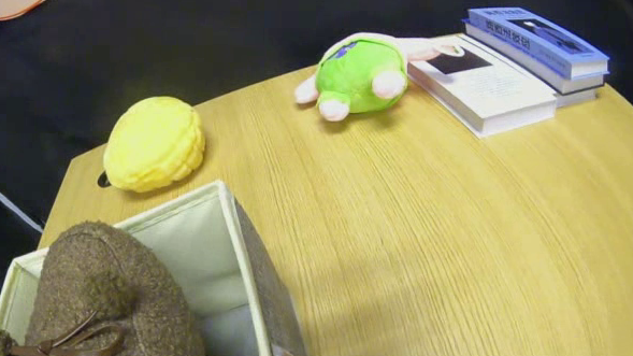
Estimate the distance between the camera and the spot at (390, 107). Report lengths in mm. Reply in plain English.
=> It's 503 mm away.
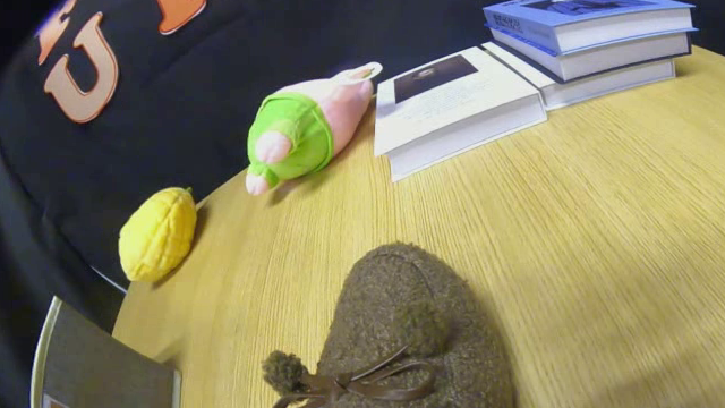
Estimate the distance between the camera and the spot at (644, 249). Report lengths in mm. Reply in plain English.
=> It's 158 mm away.
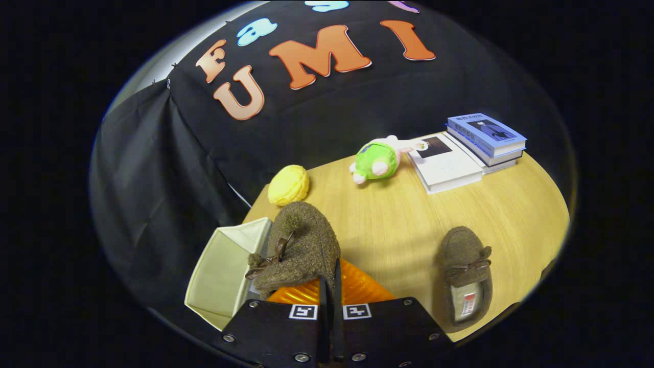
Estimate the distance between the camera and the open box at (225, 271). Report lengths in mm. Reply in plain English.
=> It's 283 mm away.
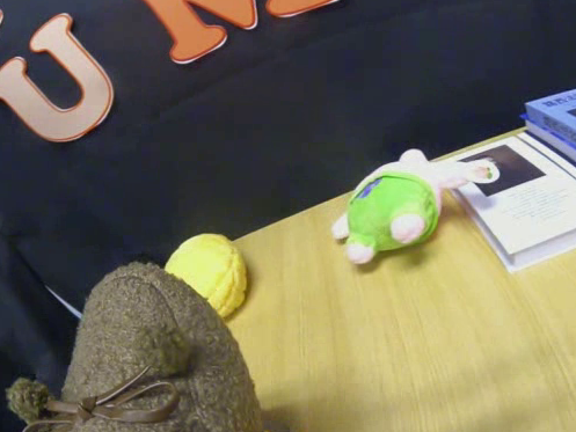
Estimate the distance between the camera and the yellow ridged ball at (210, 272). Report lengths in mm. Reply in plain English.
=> It's 538 mm away.
